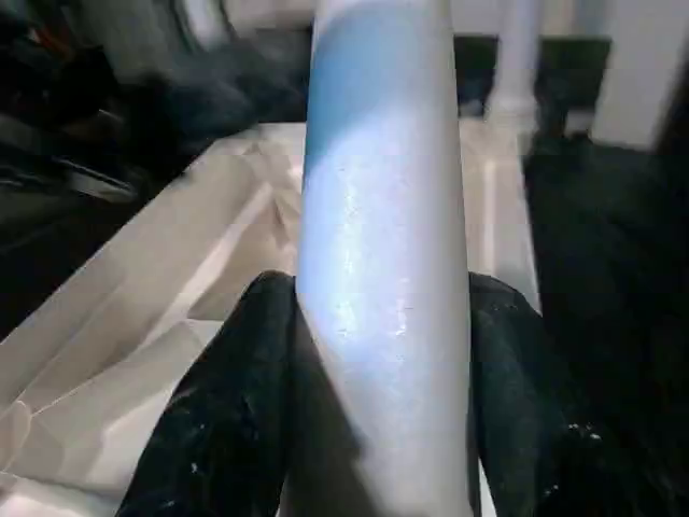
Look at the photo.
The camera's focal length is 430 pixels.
What depth would a depth sensor at the camera report for the tube at x=377, y=215? No need to be exact. Tell me briefly. In camera coordinates, the tube at x=377, y=215 has a depth of 9 cm.
Give me the range from the camera to pixel x=388, y=347. No need to be exact. Tell me briefly. The camera sees pixel x=388, y=347 at a depth of 8 cm.
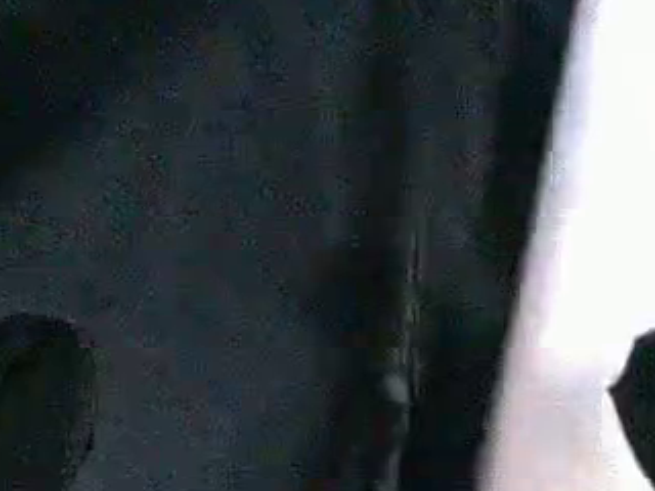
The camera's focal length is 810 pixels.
What depth would a depth sensor at the camera report for pixel x=232, y=215? No need to be exact. Tell me briefly. In camera coordinates, pixel x=232, y=215 has a depth of 20 cm.
Give me the range from the camera to pixel x=127, y=457. No need to be exact. Tell me briefly. The camera sees pixel x=127, y=457 at a depth of 18 cm.
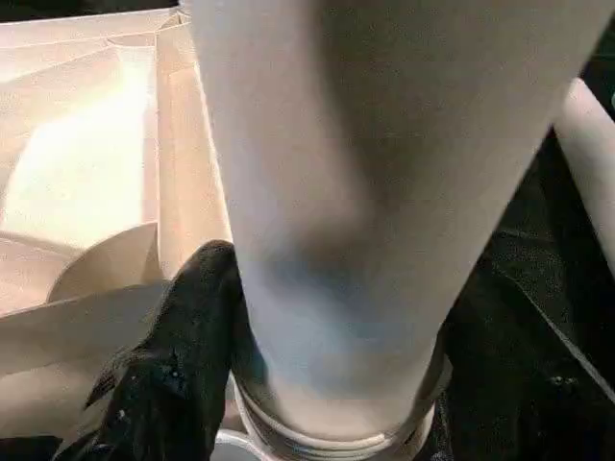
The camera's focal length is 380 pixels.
What depth would a depth sensor at the camera report for pixel x=535, y=362? No need to be exact. Tell me briefly. In camera coordinates, pixel x=535, y=362 has a depth of 6 cm.
Give me the range from the camera to pixel x=505, y=372. No need to be exact. Tell me briefly. The camera sees pixel x=505, y=372 at a depth of 6 cm.
